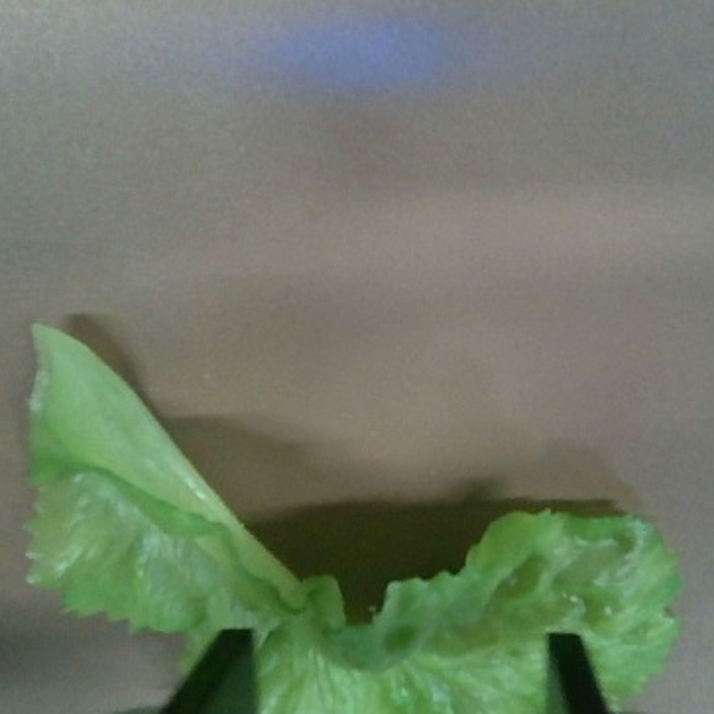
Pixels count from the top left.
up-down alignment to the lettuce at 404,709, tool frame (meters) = 0.019 down
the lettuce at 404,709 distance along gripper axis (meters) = 0.018
